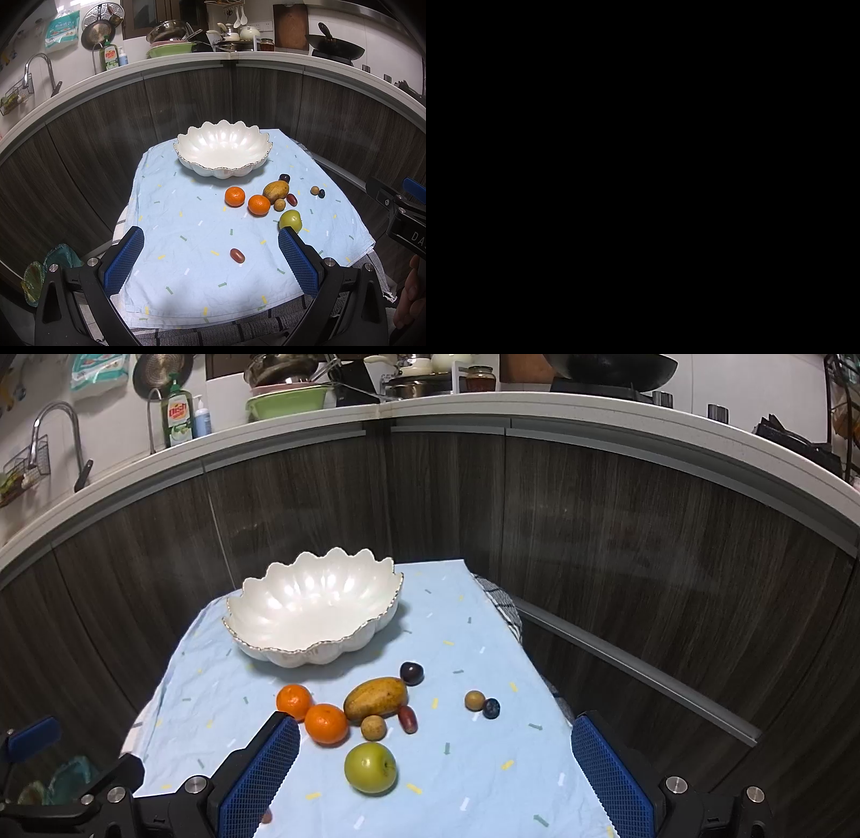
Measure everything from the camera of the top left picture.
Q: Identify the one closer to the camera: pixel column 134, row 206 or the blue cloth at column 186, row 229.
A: the blue cloth at column 186, row 229
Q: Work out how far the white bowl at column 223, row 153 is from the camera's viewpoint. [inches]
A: 20.4 inches
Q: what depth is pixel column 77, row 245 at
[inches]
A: 22.8 inches
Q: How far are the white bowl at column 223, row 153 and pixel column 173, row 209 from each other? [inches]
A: 9.9 inches
